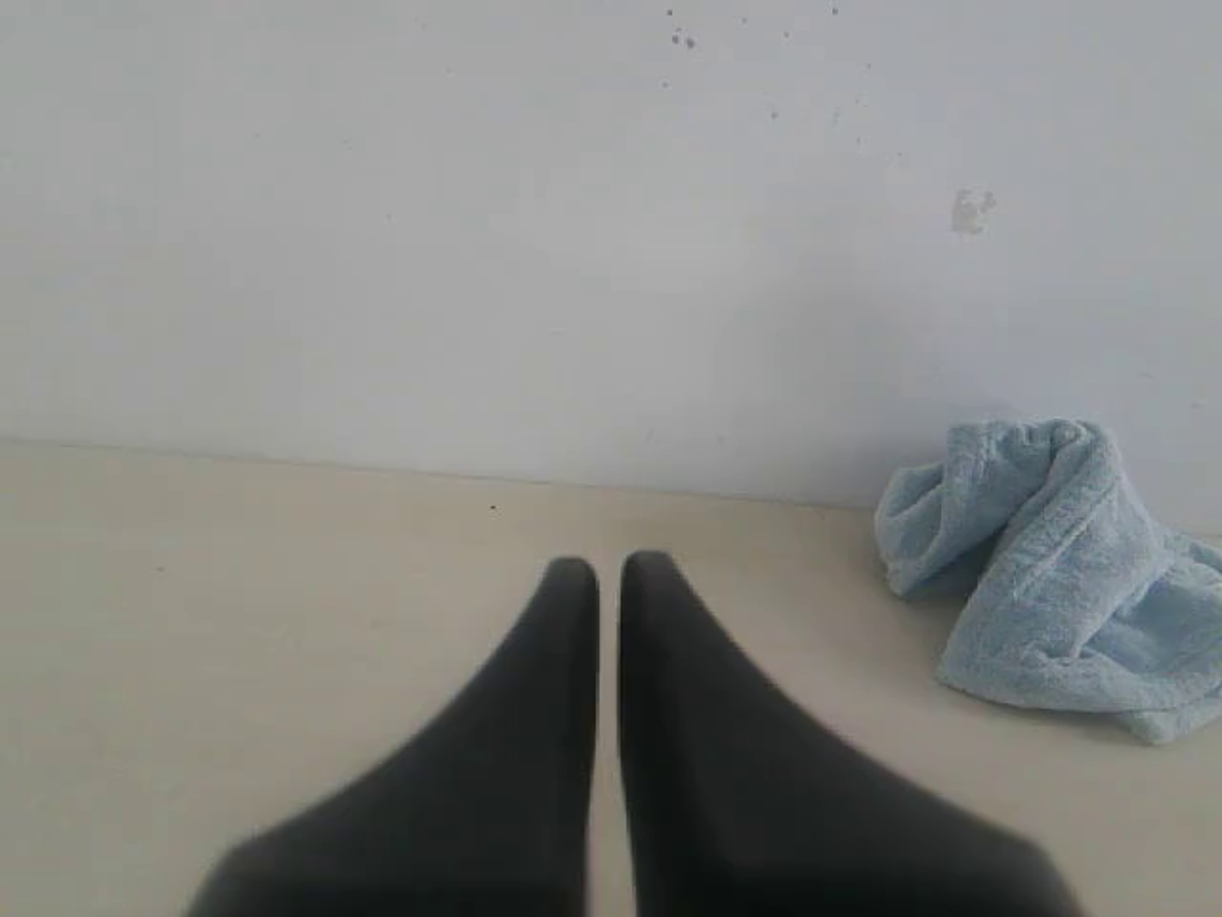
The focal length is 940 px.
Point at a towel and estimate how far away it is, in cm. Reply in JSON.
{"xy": [1093, 612], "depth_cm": 48.1}
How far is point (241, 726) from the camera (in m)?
0.43
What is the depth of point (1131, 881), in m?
0.39
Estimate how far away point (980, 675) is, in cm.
51.2
